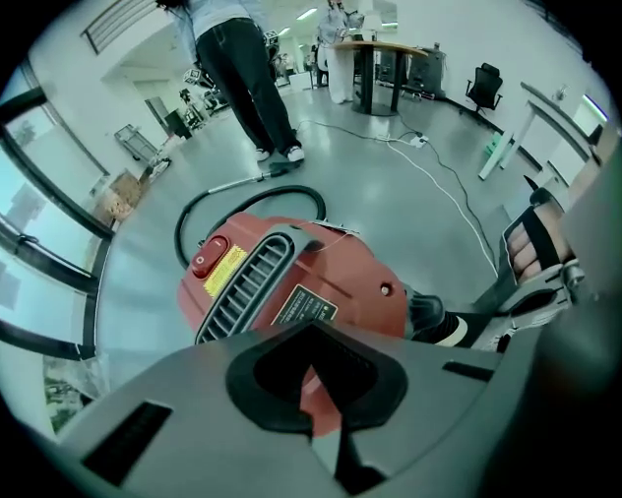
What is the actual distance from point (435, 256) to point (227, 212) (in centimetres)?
108.6

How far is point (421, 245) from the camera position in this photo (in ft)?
1.906

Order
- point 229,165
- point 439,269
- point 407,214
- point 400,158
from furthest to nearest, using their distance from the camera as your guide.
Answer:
point 229,165 → point 400,158 → point 407,214 → point 439,269

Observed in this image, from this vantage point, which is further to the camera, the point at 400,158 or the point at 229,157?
the point at 229,157

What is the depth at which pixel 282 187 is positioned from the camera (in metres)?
0.776

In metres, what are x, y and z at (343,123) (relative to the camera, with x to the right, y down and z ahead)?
(0.324, -1.231, 1.191)

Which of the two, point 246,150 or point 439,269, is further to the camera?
point 246,150

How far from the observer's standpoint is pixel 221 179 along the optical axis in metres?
0.993

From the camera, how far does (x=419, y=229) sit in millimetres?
613

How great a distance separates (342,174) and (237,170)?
797 millimetres

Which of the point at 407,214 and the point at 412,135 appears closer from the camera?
the point at 407,214

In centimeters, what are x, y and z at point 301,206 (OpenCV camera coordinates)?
(-4.8, -21.9, 74.4)

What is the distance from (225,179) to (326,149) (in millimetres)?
786

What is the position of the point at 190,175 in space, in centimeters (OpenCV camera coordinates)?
(-122.3, -74.6, 118.1)

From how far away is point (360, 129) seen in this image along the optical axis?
1.097m

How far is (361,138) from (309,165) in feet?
1.838

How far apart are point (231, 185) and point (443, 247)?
49.32 inches

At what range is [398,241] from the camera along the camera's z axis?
0.605m

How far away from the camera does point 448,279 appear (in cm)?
50.3

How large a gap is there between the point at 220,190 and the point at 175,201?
58.4 cm

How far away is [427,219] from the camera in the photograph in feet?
2.065

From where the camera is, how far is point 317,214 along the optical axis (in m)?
0.691

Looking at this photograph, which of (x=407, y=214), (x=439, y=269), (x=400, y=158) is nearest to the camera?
(x=439, y=269)
